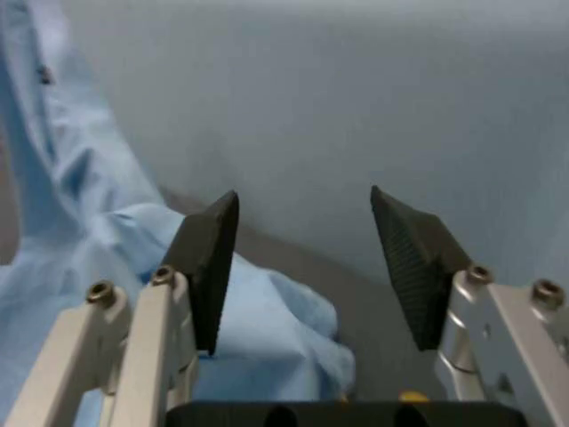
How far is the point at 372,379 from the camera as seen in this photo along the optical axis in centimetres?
36.8

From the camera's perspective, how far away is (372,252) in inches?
20.64

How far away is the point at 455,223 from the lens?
1.414ft
